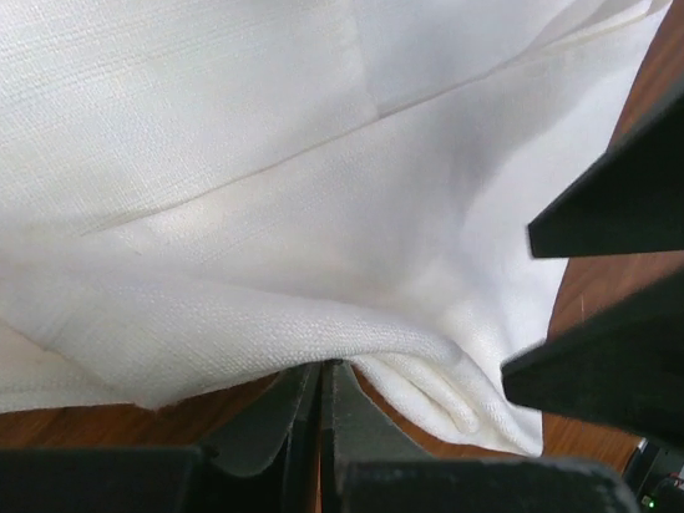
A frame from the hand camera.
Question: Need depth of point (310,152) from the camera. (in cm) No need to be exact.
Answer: 15 cm or so.

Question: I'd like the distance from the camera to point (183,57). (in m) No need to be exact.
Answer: Looks like 0.12 m.

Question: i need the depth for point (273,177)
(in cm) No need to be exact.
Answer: The camera is 14 cm from point (273,177).

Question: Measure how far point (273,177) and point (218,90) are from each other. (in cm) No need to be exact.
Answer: Approximately 3 cm.

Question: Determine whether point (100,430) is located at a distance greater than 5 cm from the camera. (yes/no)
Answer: Yes.

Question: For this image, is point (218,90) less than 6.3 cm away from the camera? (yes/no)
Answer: No.

